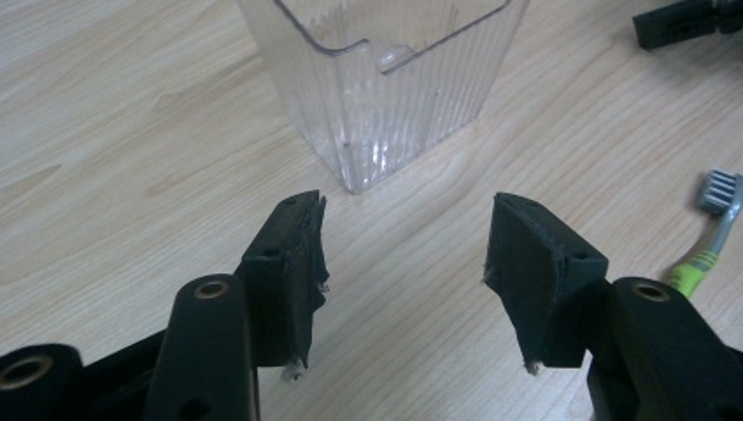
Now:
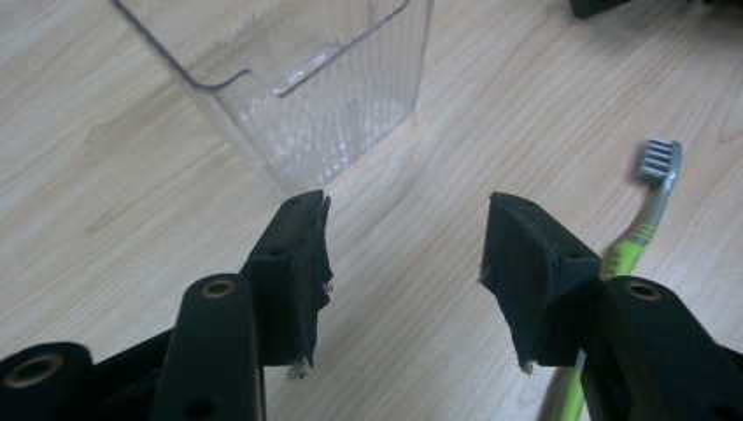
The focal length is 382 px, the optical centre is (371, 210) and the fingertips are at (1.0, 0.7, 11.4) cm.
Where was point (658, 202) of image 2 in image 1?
[720, 230]
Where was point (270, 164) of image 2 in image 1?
[351, 143]
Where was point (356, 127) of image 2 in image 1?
[428, 122]
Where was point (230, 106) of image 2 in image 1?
[343, 73]
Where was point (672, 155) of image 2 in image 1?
[736, 187]
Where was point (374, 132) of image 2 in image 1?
[441, 131]
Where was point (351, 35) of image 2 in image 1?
[424, 38]
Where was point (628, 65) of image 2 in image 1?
[691, 98]
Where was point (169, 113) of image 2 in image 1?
[238, 90]
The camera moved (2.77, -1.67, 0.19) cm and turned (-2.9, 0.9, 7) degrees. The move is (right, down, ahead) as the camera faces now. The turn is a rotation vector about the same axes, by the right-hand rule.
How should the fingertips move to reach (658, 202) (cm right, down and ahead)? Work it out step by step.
In image 1: (720, 230)
Lens distortion: small
With the camera's turn undone = (720, 230) rotated by (2.9, -0.9, -7) degrees = (708, 169)
Disparity in x = 708 − 658 = 50 px
Pixels from centre = 708 − 371 = 337 px
Depth = (focal length × move right − pixels from centre × move ahead) ÷ disparity = (382 × 2.77 − 337 × 0.19) ÷ 50 = (1058.14 − 64.03) ÷ 50 = 994.11 ÷ 50 = 19.9 cm
Right of the camera = (x − centre x) × depth ÷ focal length = (658 − 371) × 19.9 ÷ 382 = 15.0 cm
Down from the camera = (y − centre y) × depth ÷ focal length = (202 − 210) × 19.9 ÷ 382 = -0.4 cm
From the fingertips = (right, down, depth) − fingertips = (15.0, -0.4, 19.9) − (1.0, 0.7, 11.4) = (14.0, -1.1, 8.5) cm
Is that point where the fingertips would close? no
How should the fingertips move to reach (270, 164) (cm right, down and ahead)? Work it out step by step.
In image 1: (351, 143)
Lens distortion: small
With the camera's turn undone = (351, 143) rotated by (2.9, -0.9, -7) degrees = (335, 126)
Disparity in x = 335 − 270 = 65 px
Pixels from centre = 335 − 371 = -36 px
Depth = (focal length × move right − pixels from centre × move ahead) ÷ disparity = (382 × 2.77 − (-36) × 0.19) ÷ 65 = (1058.14 − (-6.84)) ÷ 65 = 1064.98 ÷ 65 = 16.4 cm
Right of the camera = (x − centre x) × depth ÷ focal length = (270 − 371) × 16.4 ÷ 382 = -4.3 cm
Down from the camera = (y − centre y) × depth ÷ focal length = (164 − 210) × 16.4 ÷ 382 = -2.0 cm
From the fingertips = (right, down, depth) − fingertips = (-4.3, -2.0, 16.4) − (1.0, 0.7, 11.4) = (-5.3, -2.7, 5.0) cm
Is that point where the fingertips would close? no
